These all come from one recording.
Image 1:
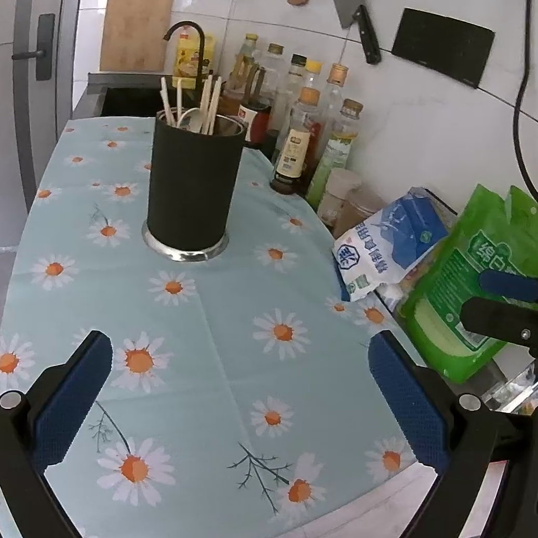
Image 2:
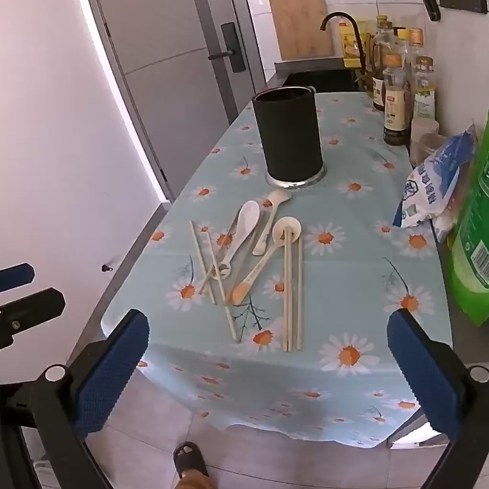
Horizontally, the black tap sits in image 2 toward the right.
